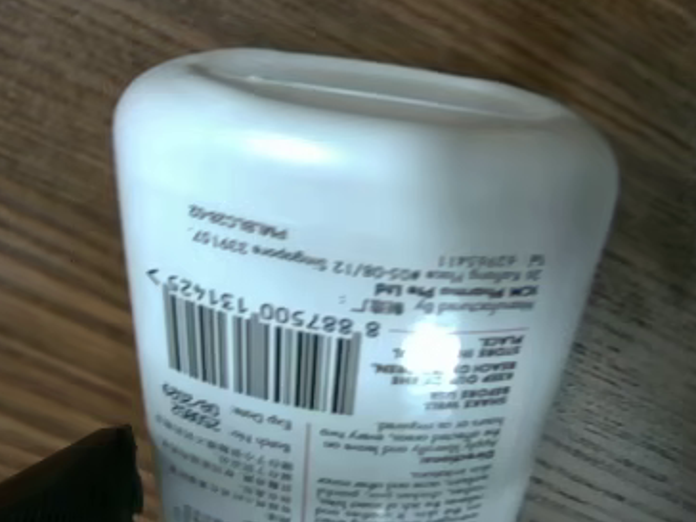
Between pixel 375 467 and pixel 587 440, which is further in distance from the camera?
pixel 587 440

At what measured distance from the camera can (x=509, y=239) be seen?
7.0cm

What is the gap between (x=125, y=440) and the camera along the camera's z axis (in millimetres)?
100

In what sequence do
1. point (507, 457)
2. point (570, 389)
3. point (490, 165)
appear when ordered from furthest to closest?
point (570, 389) → point (507, 457) → point (490, 165)

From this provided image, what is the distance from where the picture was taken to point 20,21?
0.314 ft

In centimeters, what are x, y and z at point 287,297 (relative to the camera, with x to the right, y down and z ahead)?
(-0.7, 0.4, 7.4)

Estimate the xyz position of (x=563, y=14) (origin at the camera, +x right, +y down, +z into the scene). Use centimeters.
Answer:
(3.0, -3.4, 8.2)

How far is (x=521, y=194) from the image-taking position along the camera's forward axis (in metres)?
0.068

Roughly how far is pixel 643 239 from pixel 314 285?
58 millimetres

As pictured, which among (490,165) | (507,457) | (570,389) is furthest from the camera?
(570,389)

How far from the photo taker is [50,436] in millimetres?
141

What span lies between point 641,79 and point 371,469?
0.068 m

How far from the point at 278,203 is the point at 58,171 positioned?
5.5 cm

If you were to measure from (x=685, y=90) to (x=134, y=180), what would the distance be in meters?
0.076

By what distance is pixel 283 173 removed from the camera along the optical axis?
0.220ft

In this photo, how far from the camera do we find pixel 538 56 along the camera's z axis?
85mm

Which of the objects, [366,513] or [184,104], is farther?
[366,513]

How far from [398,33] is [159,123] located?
36mm

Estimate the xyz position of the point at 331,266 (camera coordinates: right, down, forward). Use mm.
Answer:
(-2, 1, 71)

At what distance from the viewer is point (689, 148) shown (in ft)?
0.292

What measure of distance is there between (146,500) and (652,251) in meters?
0.121

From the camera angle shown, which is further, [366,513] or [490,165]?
[366,513]

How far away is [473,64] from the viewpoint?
0.287ft
